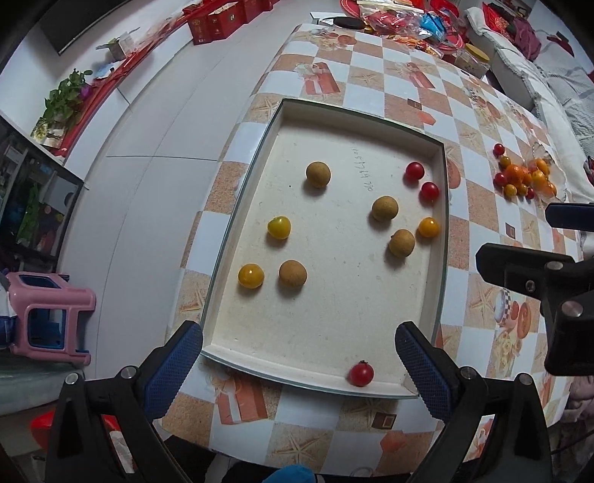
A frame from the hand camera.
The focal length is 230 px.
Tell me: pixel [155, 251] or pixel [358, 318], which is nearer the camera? Closer: pixel [358, 318]
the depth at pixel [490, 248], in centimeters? Looks like 8.0 cm.
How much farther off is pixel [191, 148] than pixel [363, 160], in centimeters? 70.1 cm farther.
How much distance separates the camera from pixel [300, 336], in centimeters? It's about 20.9 cm away.
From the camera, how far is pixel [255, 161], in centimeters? 22.8 cm, roughly.
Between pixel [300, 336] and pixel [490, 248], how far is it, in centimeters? Somewhere around 17.7 cm.
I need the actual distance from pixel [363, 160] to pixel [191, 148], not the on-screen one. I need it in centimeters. About 96.5 cm.
